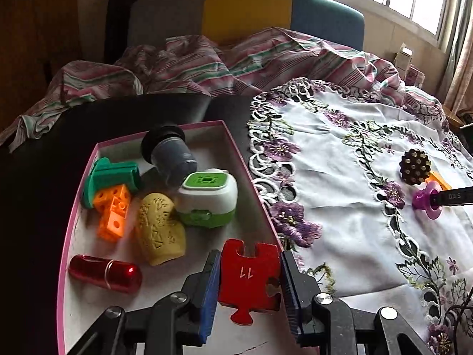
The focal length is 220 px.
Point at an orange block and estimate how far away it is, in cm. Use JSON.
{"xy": [112, 211], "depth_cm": 18.0}
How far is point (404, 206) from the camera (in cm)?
26.5
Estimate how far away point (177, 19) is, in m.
0.680
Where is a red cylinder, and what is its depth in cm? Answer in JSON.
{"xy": [105, 272], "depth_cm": 13.9}
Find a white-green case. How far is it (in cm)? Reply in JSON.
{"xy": [206, 199], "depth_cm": 16.8}
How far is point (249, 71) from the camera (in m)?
0.606
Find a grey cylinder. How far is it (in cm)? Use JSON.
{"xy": [171, 156], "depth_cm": 21.5}
